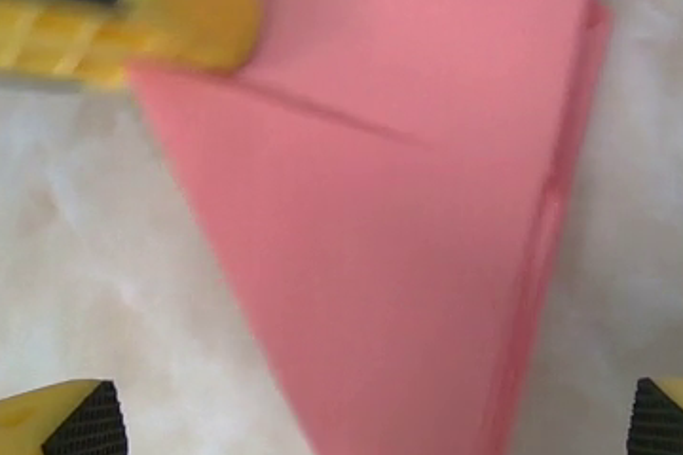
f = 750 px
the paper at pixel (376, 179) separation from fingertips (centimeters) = 7
